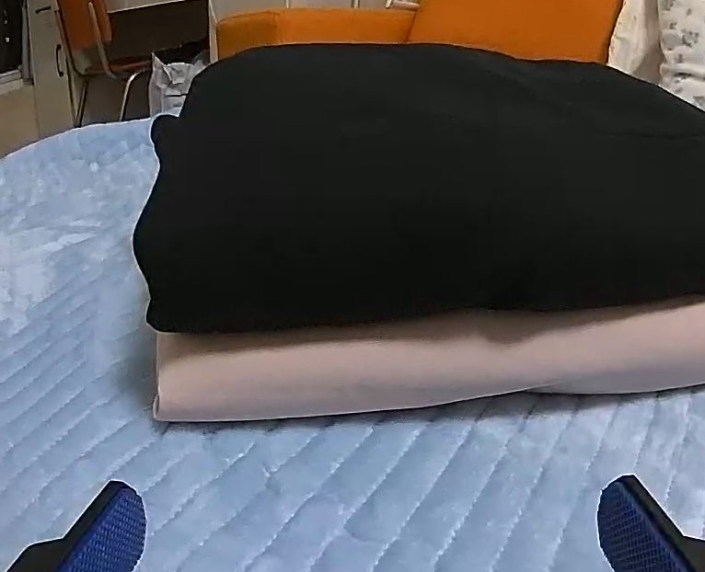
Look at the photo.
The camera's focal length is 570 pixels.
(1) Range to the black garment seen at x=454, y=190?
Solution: About 19.3 centimeters
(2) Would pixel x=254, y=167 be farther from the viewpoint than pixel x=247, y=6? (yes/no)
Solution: No
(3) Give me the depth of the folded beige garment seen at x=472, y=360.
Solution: About 21.6 centimeters
